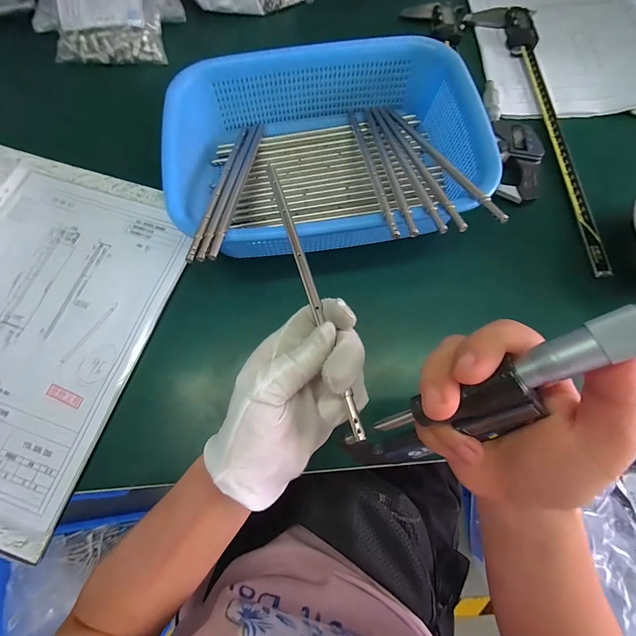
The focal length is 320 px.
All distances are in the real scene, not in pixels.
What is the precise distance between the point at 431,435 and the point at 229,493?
0.117m

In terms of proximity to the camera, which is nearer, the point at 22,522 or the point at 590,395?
the point at 590,395

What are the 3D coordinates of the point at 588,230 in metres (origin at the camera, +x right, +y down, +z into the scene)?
(0.268, -0.087, 0.322)

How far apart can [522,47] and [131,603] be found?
66.2 cm

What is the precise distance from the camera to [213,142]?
0.364m

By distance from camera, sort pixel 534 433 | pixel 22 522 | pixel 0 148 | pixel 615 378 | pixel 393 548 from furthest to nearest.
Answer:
pixel 0 148, pixel 393 548, pixel 22 522, pixel 534 433, pixel 615 378

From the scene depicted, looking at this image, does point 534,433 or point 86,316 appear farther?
point 86,316

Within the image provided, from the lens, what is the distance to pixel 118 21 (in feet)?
1.271

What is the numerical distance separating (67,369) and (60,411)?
3.7 cm

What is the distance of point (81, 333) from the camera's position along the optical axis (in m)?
0.307

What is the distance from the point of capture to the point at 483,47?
1.326ft

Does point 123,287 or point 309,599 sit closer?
point 309,599

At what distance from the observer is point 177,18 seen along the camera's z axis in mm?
428

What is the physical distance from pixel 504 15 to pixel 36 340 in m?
0.652

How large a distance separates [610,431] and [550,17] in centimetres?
53.7

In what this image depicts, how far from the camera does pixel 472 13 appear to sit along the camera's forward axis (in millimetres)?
422

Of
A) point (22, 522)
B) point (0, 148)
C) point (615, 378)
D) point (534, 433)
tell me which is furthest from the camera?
point (0, 148)

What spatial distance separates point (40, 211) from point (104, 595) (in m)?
0.360

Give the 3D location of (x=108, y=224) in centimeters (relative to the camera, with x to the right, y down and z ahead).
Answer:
(-22.1, -9.9, 34.1)

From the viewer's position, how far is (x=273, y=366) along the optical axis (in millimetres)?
186

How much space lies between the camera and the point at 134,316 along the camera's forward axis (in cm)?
31.2

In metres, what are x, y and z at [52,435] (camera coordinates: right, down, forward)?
(-0.226, 0.100, 0.276)

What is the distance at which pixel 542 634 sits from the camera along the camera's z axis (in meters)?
0.216
